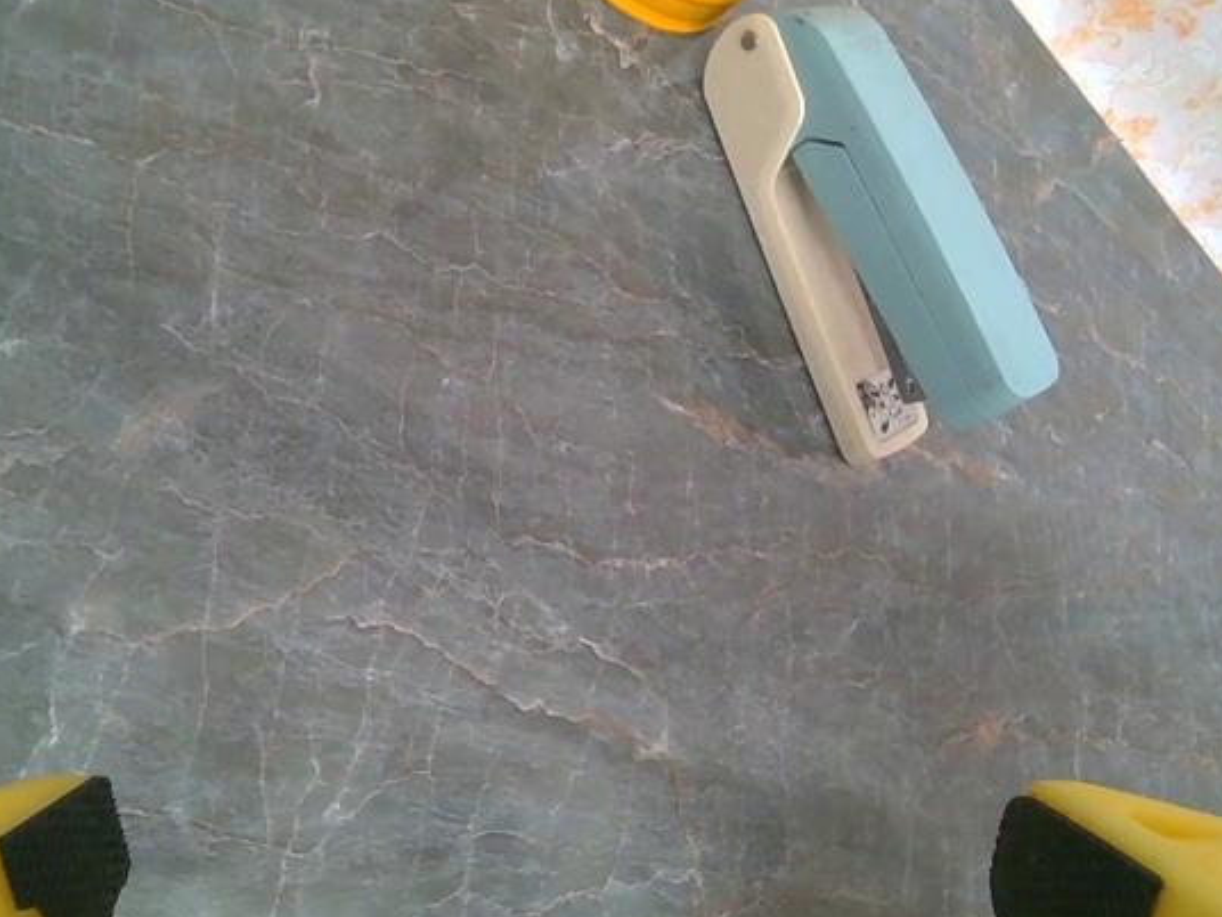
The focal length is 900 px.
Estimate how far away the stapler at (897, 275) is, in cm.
27.7
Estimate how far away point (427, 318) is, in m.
0.237
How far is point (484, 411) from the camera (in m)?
0.242
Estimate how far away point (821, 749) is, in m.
0.288
